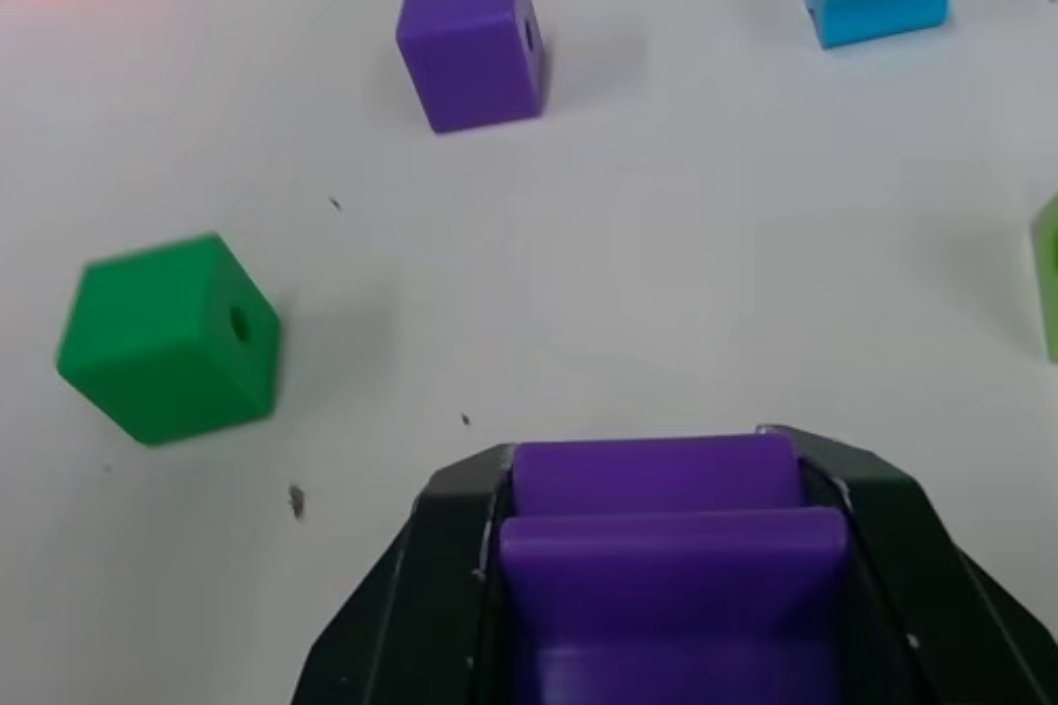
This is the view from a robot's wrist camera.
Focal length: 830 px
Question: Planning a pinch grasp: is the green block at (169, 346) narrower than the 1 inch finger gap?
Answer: Nope

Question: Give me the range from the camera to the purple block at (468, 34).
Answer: 7.5 inches

